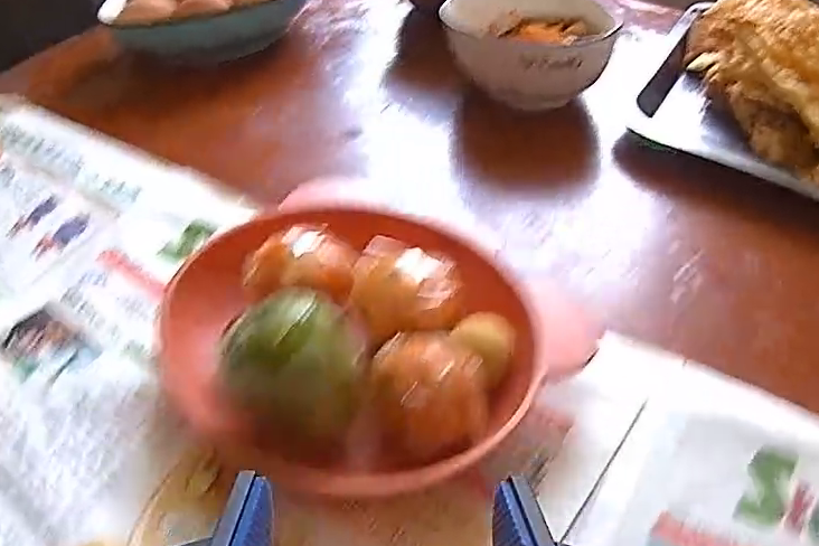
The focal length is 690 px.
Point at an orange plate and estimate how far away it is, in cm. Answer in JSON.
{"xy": [204, 297], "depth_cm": 28.5}
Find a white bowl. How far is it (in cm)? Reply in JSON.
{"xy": [520, 74], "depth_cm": 38.3}
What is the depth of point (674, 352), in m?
0.271
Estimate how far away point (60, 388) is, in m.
0.273
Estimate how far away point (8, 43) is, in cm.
98.5
